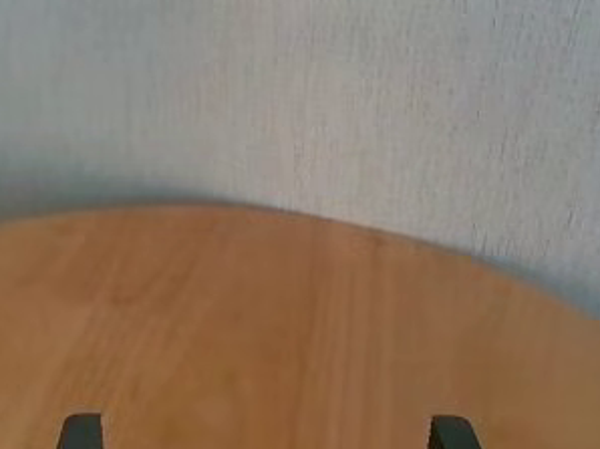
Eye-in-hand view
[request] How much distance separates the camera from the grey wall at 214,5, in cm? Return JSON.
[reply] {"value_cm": 46.9}
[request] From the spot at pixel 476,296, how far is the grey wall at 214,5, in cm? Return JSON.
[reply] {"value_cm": 22.6}
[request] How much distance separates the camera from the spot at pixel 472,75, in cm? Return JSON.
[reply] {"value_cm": 43.5}
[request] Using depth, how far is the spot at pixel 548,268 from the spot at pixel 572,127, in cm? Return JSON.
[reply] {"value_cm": 9.0}
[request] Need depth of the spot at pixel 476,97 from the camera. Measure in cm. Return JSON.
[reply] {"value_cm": 44.0}
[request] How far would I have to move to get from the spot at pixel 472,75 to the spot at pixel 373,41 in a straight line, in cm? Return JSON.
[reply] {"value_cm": 5.6}
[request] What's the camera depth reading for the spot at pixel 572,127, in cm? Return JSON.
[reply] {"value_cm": 43.0}
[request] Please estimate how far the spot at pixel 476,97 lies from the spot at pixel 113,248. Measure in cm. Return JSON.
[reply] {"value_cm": 23.1}
